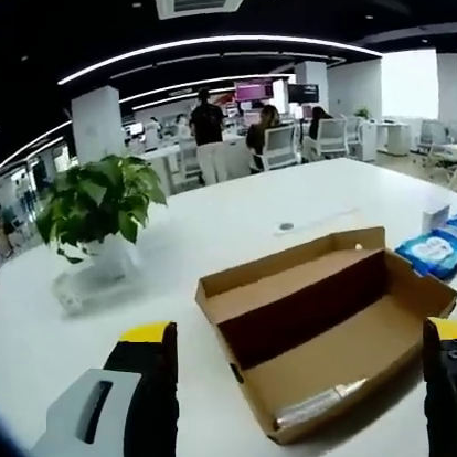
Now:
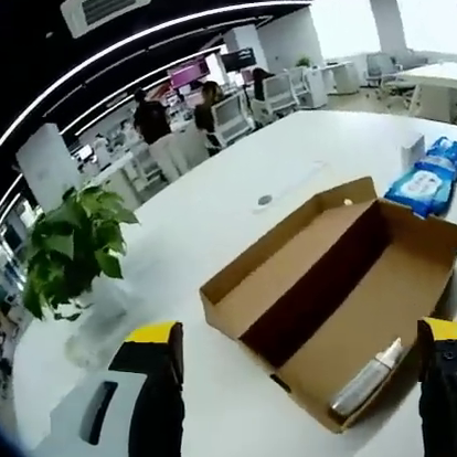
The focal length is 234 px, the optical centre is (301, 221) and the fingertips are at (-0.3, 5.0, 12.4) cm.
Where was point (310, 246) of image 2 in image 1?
[310, 273]
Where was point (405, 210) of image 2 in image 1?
[406, 264]
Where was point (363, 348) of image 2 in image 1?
[328, 376]
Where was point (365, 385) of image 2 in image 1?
[315, 409]
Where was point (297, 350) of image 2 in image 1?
[267, 360]
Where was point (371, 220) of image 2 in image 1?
[373, 267]
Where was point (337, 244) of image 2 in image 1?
[333, 277]
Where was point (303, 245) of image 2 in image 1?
[304, 271]
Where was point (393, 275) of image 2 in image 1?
[380, 322]
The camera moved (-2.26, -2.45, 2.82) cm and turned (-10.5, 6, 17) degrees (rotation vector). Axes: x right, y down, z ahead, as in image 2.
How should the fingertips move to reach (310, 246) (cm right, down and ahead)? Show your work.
In image 1: (310, 273)
Lens distortion: small
With the camera's turn undone = (310, 273) rotated by (10.5, -6, -17) degrees = (294, 229)
Disparity in y = 229 − 246 = -17 px
Pixels from centre = 229 − 221 = 8 px
Depth = (focal length × move down − pixels from centre × move ahead) / disparity = (234 × (-2.45) − 8 × 2.82) / (-17) = (-573.3 − 22.56) / (-17) = -595.86 / (-17) = 35.1 cm
Right of the camera = (x − centre x) × depth / focal length = (310 − 301) × 35.1 / 234 = 1.4 cm
Down from the camera = (y − centre y) × depth / focal length = (246 − 221) × 35.1 / 234 = 3.8 cm
Offset = (right, down, depth) − fingertips = (1.4, 3.8, 35.1) − (-0.3, 5.0, 12.4) = (1.7, -1.2, 22.7) cm
Is that point where the fingertips would close? no
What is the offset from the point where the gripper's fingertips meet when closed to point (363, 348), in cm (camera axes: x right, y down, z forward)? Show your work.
In image 1: (328, 376)
Lens distortion: too large to triangulate
Depth by eye ≈ 26.9 cm
Right of the camera ≈ 8.2 cm
Down from the camera ≈ 16.8 cm
Offset = (right, down, depth) − fingertips = (8.2, 16.8, 26.9) − (-0.3, 5.0, 12.4) = (8.5, 11.8, 14.5) cm
Is that point where the fingertips would close? no
